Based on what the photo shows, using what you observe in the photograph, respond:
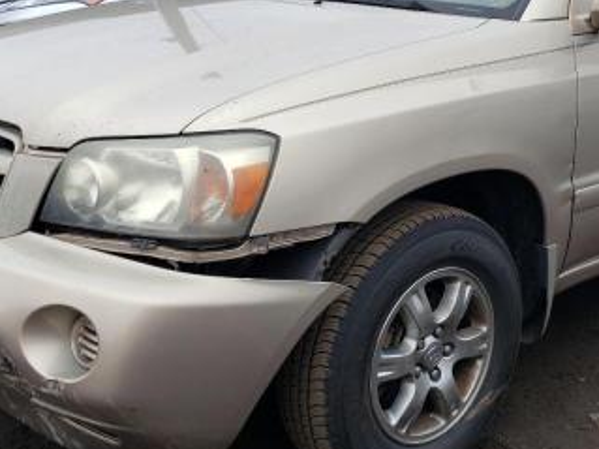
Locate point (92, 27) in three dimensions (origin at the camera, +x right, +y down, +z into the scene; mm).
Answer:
(-630, -608, 3215)

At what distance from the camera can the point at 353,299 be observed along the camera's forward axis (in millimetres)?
2531

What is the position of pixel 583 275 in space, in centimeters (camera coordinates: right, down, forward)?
(95, 17, 334)

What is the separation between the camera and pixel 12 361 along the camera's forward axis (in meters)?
2.41

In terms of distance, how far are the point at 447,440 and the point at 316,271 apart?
75 cm

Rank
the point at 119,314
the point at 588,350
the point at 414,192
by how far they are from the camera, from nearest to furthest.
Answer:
the point at 119,314
the point at 414,192
the point at 588,350

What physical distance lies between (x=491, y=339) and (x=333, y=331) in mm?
645

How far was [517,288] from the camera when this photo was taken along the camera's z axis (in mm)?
2964

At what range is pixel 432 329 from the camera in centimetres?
278

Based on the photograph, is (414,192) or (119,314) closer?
(119,314)

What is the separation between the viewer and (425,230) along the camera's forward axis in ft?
8.73

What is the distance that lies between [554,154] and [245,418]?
124cm

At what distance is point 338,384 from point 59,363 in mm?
665

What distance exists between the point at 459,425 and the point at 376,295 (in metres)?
0.60

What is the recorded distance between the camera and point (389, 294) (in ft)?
8.51

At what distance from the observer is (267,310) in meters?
2.36

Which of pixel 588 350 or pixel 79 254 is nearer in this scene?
pixel 79 254

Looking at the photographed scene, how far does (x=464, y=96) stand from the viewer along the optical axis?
274 cm

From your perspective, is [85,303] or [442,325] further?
[442,325]

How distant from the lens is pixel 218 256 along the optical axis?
2348 millimetres

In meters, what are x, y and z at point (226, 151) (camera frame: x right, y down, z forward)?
(-0.16, -0.17, 2.35)

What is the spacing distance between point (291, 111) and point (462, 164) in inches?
22.0

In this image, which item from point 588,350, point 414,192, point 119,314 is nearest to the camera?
point 119,314
